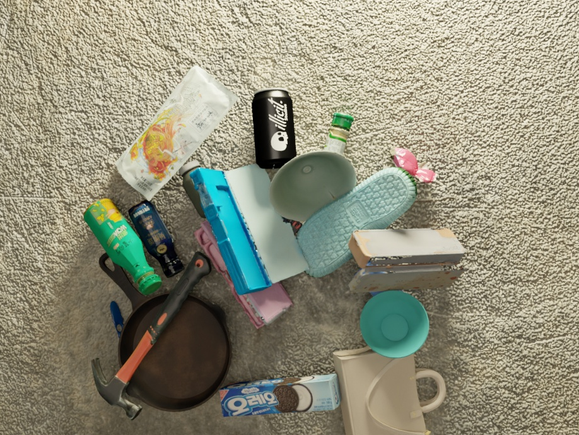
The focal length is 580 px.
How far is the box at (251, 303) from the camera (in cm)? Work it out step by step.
Opposite edges: (203, 220), (272, 322)
Actual size parallel to the image plane: about 23.6 cm
Apparent size = sqrt((272 - 203)^2 + (322 - 220)^2) = 123 px
Distance from the camera = focal length * actual size / apparent size = 580 * 23.6 / 123 = 111.3 cm
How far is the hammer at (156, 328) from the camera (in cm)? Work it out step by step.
Opposite edges: (196, 252), (118, 406)
Actual size parallel to the image plane: about 33.4 cm
Apparent size = sqrt((196 - 118)^2 + (406 - 252)^2) = 173 px
Distance from the camera = focal length * actual size / apparent size = 580 * 33.4 / 173 = 112.0 cm
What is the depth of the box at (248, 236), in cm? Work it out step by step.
Opposite edges: (204, 167), (255, 292)
Actual size parallel to the image plane: about 25.5 cm
Apparent size = sqrt((255 - 204)^2 + (292 - 167)^2) = 135 px
Distance from the camera = focal length * actual size / apparent size = 580 * 25.5 / 135 = 109.6 cm
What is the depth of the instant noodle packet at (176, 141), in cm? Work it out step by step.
Opposite edges: (218, 80), (132, 186)
Actual size parallel to the image plane: about 27.3 cm
Apparent size = sqrt((218 - 132)^2 + (186 - 80)^2) = 136 px
Distance from the camera = focal length * actual size / apparent size = 580 * 27.3 / 136 = 116.4 cm
